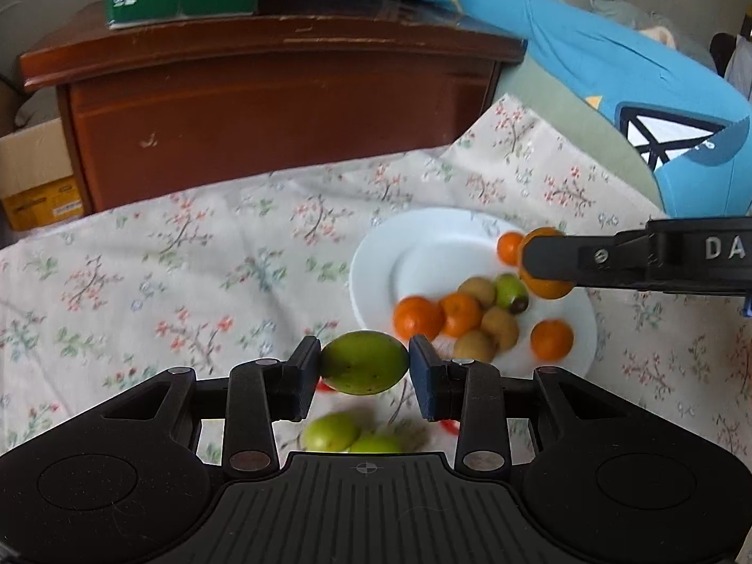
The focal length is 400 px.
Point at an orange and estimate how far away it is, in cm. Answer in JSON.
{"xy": [463, 314], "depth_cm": 26.2}
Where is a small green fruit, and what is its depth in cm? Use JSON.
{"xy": [365, 363], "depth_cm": 13.7}
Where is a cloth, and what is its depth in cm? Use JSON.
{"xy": [213, 278], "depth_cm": 28.5}
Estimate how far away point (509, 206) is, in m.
0.42
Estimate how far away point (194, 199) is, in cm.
33.9
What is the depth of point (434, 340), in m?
0.27
